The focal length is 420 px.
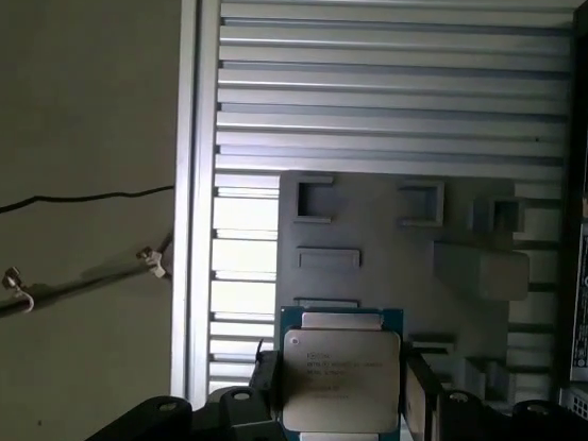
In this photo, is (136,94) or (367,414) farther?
(136,94)

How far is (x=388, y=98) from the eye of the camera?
0.39m

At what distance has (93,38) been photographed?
1246mm

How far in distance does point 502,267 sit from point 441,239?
0.14m

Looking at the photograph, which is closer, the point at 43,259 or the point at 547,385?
the point at 547,385

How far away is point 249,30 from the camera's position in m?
0.40

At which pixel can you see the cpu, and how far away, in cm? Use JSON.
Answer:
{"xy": [340, 376], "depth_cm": 15.0}

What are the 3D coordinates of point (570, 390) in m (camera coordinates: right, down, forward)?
(0.248, 0.152, 0.359)

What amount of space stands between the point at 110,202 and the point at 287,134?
39.41 inches

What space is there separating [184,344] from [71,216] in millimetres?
1020

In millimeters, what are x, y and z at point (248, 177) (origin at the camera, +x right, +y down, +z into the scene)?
(-43, -40, 398)

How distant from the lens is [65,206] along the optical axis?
124.9cm

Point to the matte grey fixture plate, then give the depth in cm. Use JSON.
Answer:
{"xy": [391, 266], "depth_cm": 38.4}

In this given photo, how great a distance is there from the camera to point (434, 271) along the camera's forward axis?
14.99 inches

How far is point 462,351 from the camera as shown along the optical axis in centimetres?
38.2

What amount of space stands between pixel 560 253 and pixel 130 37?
1.25 m

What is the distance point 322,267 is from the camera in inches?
14.86

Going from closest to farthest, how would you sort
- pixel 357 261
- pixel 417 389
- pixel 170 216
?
1. pixel 417 389
2. pixel 357 261
3. pixel 170 216

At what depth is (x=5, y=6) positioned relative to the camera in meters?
1.26
